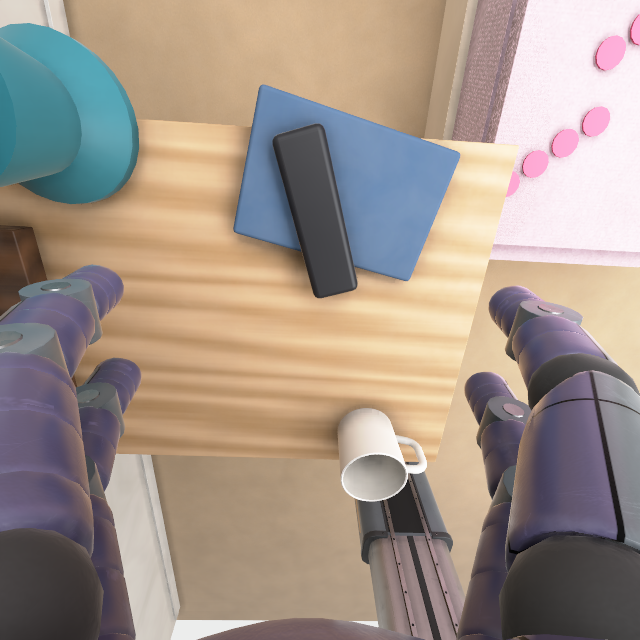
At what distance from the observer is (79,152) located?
1.065ft

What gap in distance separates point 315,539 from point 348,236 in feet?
8.817

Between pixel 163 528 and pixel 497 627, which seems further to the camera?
pixel 163 528

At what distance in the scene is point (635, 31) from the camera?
0.809 metres

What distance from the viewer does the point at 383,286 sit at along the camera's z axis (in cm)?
43.8

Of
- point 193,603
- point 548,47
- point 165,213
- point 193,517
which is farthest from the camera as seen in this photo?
point 193,603

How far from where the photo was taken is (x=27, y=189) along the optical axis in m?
0.382

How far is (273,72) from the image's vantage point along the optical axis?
1313mm

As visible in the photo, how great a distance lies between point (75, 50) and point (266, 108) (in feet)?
0.598

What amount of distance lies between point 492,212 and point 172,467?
234.6cm

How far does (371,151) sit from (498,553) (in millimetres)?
356

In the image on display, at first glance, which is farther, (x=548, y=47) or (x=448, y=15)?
(x=448, y=15)

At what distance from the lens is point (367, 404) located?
515 millimetres

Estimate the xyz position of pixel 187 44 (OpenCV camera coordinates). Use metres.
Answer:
(-0.504, -1.048, 1.271)

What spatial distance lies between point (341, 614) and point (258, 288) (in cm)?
354.3

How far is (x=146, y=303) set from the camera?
441 mm

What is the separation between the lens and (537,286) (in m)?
1.696

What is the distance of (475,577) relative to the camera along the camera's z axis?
83 millimetres

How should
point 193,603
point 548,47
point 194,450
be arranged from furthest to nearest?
point 193,603 > point 548,47 > point 194,450

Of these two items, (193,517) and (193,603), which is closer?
(193,517)

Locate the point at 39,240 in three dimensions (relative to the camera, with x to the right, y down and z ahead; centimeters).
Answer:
(-34.0, -9.6, 40.5)

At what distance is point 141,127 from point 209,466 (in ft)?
7.164

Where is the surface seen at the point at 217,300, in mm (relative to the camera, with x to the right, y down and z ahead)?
(-135, -26, 441)
